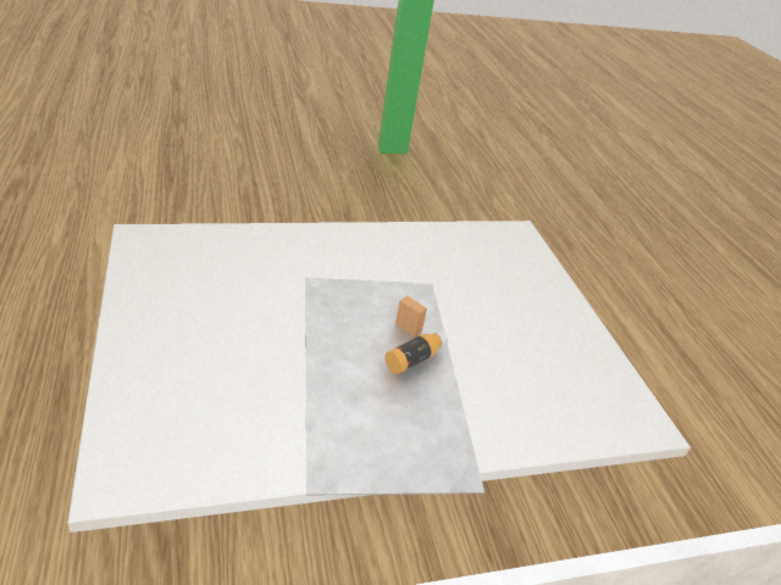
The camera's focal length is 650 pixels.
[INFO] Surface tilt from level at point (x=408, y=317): 90 degrees
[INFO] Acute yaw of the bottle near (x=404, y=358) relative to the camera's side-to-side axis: 40 degrees
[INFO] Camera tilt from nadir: 52 degrees
